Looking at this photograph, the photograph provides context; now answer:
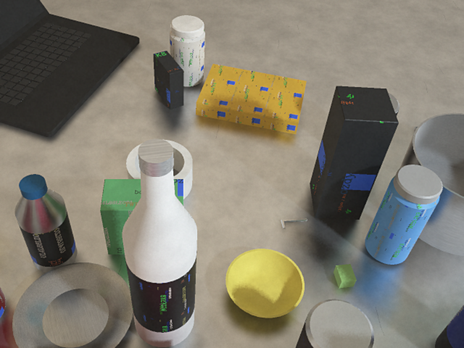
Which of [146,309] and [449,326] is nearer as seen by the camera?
[146,309]

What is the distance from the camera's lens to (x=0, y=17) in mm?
1018

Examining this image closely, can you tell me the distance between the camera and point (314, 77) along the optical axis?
104.1 cm

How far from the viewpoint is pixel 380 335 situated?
2.145ft

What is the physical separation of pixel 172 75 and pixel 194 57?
0.08 m

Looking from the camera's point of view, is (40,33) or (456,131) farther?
(40,33)

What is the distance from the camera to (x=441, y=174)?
86.4 centimetres

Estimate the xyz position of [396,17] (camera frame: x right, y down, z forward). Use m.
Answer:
(0.409, -0.389, 1.246)

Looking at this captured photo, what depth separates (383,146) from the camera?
67.1 centimetres

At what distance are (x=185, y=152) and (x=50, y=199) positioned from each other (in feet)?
0.80

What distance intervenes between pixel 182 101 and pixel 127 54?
0.20m

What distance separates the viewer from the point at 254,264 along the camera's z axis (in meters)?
0.70

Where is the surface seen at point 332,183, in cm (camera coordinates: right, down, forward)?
(14.5, 1.4, 72.5)

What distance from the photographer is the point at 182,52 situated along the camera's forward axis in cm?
92.6

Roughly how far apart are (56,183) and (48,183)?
0.043ft

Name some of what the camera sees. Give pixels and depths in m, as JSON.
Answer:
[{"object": "jar", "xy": [188, 47], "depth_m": 0.918}, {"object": "bottle", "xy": [160, 252], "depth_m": 0.483}]

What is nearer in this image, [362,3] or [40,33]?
[40,33]

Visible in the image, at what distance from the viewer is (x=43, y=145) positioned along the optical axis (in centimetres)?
84.9
